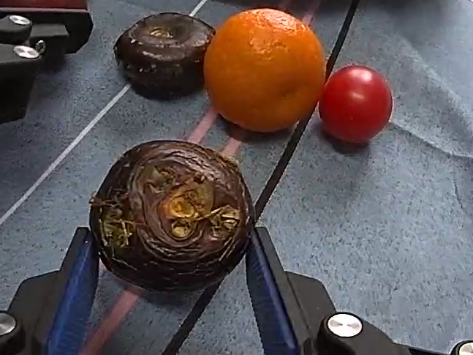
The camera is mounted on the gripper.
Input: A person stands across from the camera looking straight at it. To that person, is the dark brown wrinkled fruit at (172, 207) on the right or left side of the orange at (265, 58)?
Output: right
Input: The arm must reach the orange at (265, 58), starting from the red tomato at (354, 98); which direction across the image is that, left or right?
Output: left
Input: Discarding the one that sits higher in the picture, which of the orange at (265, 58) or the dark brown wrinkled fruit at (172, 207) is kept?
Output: the dark brown wrinkled fruit
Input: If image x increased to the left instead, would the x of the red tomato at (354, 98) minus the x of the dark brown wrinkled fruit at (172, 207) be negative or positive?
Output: negative
